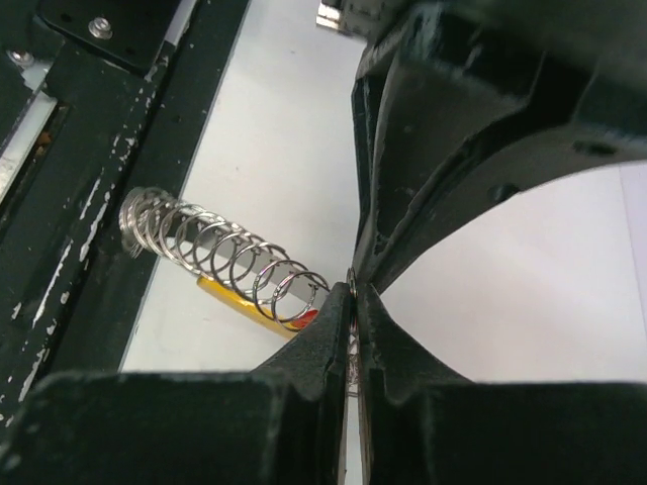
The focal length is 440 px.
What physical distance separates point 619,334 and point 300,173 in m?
0.524

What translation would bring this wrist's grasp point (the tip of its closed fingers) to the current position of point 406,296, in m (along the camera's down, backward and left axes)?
(0.033, -0.247, -0.067)

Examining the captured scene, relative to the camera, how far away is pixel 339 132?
0.412m

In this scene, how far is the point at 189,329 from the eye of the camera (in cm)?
29.1

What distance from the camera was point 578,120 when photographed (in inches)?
2.64

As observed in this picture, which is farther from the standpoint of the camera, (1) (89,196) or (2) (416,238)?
(1) (89,196)

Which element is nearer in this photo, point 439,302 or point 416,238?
point 416,238

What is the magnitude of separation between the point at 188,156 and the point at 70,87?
8.3 centimetres

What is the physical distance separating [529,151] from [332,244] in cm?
28.8

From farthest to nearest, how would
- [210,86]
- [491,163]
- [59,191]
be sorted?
[210,86] > [59,191] > [491,163]

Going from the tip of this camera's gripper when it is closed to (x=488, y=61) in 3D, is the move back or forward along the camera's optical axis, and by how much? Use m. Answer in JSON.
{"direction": "back", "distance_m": 0.083}

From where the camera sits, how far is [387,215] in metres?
0.127

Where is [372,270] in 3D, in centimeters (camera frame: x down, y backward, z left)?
(1.0, -15.0, -1.7)

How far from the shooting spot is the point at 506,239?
1.657 ft

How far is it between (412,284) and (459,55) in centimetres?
35.1

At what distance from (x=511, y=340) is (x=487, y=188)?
40.2cm

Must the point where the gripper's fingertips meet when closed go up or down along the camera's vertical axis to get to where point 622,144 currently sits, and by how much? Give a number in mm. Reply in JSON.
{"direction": "up", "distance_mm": 34}

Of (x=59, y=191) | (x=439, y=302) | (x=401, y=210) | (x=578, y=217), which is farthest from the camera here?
(x=578, y=217)

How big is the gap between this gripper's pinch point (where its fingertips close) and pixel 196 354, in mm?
176

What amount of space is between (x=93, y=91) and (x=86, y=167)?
0.056 m

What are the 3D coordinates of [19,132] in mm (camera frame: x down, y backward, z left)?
(-65, -270, 179)

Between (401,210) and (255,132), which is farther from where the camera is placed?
(255,132)

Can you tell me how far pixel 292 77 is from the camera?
402 mm

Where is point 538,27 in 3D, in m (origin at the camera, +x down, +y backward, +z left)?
(-0.032, -0.062, -0.032)

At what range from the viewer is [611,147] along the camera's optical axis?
0.073m

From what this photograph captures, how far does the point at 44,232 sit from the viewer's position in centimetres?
26.4

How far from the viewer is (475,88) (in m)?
0.069
